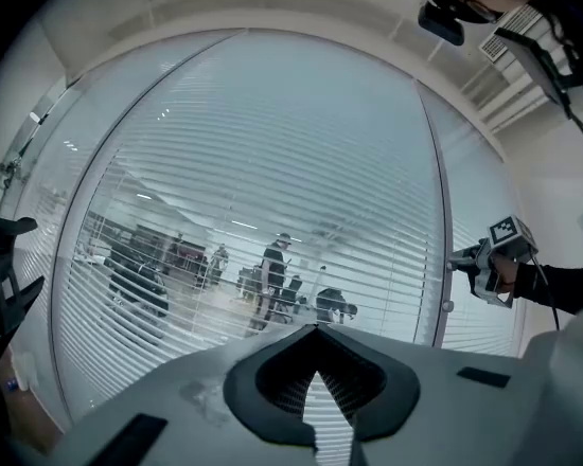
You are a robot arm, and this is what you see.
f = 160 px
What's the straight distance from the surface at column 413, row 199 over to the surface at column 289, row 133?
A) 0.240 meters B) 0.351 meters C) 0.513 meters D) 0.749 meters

B

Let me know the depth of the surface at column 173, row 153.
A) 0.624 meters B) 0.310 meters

B

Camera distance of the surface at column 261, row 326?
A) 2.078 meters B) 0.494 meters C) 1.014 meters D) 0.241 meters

D

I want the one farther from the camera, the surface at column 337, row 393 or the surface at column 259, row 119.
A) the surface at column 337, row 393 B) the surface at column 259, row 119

B

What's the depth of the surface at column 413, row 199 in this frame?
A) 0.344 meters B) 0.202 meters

A

